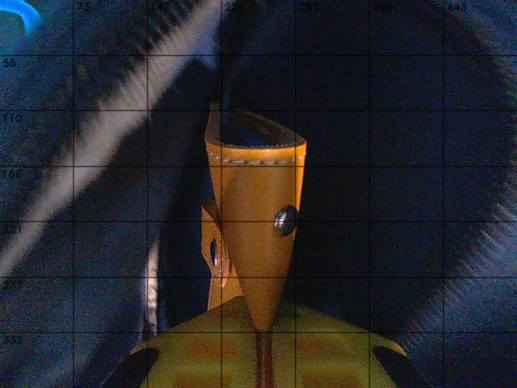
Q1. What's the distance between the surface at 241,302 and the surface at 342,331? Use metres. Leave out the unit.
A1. 0.029

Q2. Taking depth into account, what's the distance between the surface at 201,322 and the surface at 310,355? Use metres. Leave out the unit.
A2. 0.027

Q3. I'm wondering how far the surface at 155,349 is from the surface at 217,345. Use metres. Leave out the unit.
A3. 0.012

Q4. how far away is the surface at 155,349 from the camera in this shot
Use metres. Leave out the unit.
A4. 0.063

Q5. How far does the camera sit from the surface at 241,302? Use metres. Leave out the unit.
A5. 0.086

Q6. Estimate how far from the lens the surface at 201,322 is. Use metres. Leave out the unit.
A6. 0.074

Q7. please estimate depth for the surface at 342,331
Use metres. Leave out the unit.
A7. 0.069

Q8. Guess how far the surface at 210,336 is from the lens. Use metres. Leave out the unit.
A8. 0.069

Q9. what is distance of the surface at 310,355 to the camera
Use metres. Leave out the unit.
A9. 0.060

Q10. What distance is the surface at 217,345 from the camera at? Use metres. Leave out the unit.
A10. 0.064

